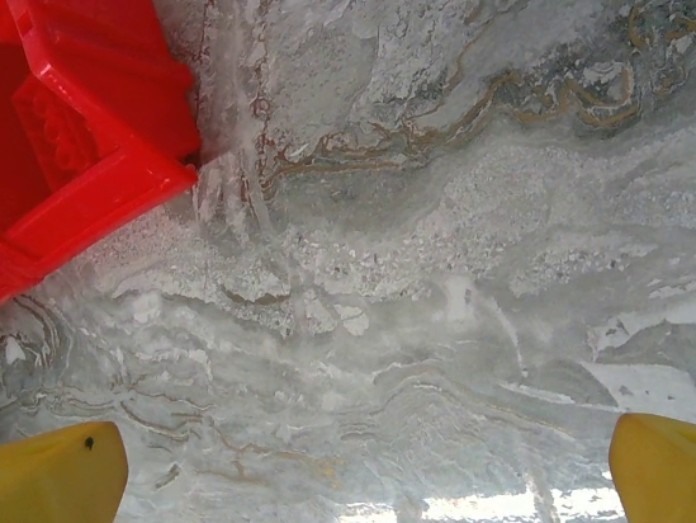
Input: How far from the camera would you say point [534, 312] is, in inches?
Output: 6.9 inches.
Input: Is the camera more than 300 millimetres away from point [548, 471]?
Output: No.
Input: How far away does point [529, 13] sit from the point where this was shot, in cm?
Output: 16.7 centimetres.
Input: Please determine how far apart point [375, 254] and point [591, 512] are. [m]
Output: 0.121 metres.
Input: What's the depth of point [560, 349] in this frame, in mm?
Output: 171 millimetres.
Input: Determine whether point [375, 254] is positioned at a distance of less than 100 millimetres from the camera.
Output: No.
